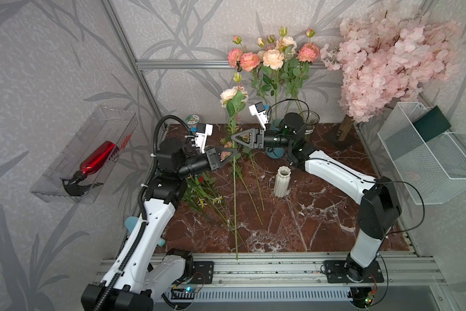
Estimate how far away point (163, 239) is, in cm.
81.3
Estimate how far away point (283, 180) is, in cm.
83.1
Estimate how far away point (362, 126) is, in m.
1.248
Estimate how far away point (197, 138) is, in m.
0.618
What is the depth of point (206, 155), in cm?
57.8
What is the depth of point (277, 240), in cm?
82.4
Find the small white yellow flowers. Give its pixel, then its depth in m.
(200, 203), 0.854 m
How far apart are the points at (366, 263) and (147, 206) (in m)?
0.633
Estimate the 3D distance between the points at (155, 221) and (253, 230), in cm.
48.4
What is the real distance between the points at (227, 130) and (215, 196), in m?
0.379
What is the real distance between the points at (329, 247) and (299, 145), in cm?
45.8
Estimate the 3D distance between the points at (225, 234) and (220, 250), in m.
0.060
